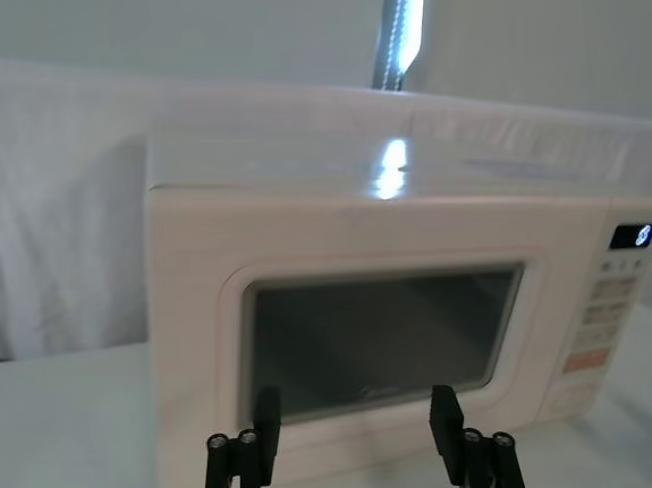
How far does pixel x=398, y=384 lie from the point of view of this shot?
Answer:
36.4cm
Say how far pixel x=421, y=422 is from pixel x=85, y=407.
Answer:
31.7cm
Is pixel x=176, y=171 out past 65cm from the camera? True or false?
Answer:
false
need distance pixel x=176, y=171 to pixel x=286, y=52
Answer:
58.0cm
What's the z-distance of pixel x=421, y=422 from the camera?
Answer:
38.3cm
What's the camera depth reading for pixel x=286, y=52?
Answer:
78.7cm
